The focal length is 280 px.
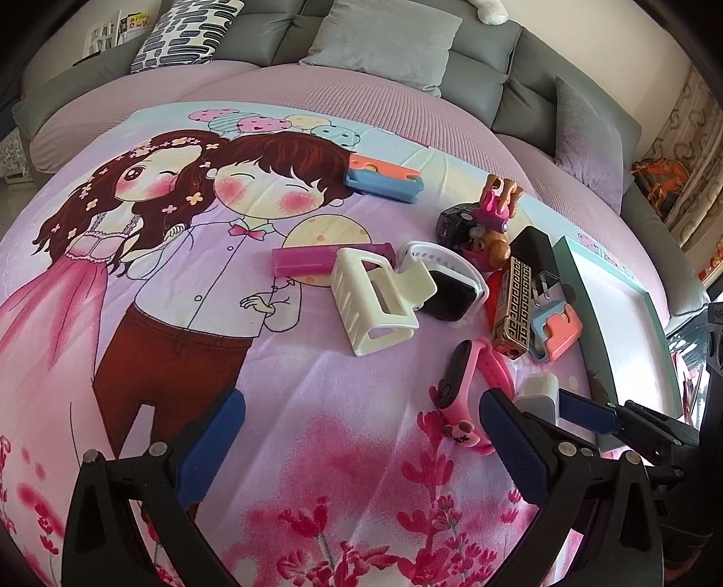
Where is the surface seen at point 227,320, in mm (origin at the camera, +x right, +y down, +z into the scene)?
(-70, 5, 135)

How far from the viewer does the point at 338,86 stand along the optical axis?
1.355 feet

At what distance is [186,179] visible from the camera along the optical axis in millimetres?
176

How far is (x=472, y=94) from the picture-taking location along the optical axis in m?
0.646

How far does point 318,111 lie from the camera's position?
0.337m

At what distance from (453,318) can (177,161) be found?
0.262 m

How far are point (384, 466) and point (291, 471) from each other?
0.142ft

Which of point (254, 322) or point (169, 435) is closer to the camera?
point (169, 435)

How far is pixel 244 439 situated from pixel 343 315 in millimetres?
82

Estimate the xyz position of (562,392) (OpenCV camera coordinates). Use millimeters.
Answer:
(134, 54, 142)

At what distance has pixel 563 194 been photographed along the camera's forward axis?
0.466 m

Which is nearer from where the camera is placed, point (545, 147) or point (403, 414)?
point (403, 414)

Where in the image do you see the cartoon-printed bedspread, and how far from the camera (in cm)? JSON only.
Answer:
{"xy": [190, 289], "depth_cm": 13.8}

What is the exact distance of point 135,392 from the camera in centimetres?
9.9

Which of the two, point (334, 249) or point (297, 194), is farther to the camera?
point (297, 194)

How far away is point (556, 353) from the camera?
6.63 inches

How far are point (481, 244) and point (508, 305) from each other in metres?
0.063

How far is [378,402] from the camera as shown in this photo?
0.439 ft
